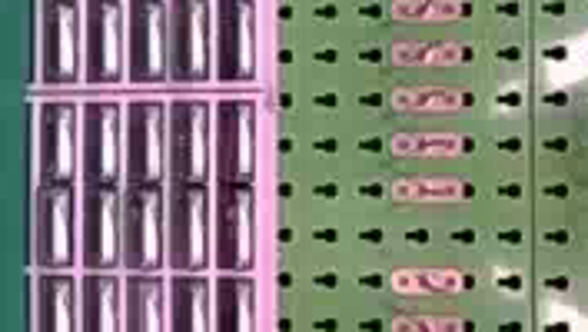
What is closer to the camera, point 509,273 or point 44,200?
point 44,200

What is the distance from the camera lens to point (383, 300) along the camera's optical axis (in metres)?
0.796

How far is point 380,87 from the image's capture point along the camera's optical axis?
79.9cm

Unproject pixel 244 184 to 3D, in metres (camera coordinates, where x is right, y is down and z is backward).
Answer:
(-0.045, 0.016, -0.652)

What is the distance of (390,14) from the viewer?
800 millimetres

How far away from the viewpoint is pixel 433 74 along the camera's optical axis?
0.796 m

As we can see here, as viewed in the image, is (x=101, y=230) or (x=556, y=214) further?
(x=556, y=214)

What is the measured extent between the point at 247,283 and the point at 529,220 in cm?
33.0

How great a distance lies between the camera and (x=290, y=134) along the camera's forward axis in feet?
2.642

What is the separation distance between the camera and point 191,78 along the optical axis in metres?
0.662

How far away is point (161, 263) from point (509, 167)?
0.391 m

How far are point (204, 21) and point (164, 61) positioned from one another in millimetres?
52

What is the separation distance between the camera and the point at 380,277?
80.2cm

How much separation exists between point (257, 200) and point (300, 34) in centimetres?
24.2

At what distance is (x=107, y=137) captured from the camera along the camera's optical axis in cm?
66.0

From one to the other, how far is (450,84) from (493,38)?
69mm

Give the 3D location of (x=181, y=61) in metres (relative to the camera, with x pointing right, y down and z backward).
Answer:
(-0.105, -0.097, -0.663)

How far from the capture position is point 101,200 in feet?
2.164

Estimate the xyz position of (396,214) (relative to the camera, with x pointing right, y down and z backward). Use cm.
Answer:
(11.3, 5.3, -79.6)

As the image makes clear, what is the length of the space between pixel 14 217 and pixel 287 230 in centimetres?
29.5

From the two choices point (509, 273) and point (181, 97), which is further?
point (509, 273)
